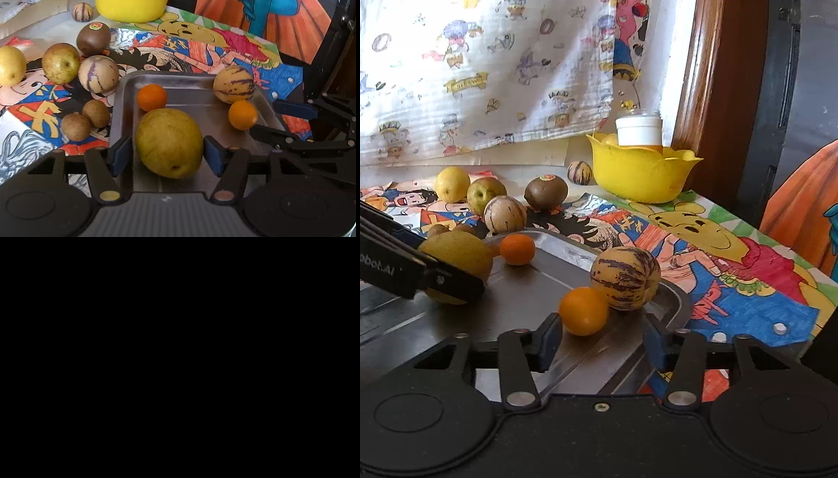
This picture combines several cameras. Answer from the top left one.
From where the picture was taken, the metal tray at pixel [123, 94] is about 22 cm away.
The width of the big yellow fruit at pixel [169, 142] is 5 cm.
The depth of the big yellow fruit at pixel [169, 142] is 12 cm.
